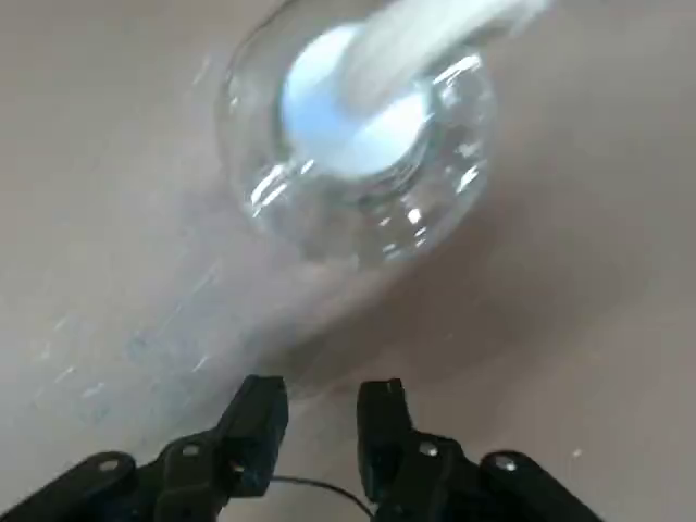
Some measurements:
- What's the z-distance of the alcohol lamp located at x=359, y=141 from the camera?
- about 16.0 centimetres
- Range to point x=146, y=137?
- about 16.2 centimetres
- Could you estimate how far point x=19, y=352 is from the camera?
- about 17.9 centimetres
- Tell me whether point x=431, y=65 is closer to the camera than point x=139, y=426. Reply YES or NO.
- YES
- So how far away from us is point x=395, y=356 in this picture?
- about 18.0 centimetres
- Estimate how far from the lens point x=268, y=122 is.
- about 16.0 centimetres
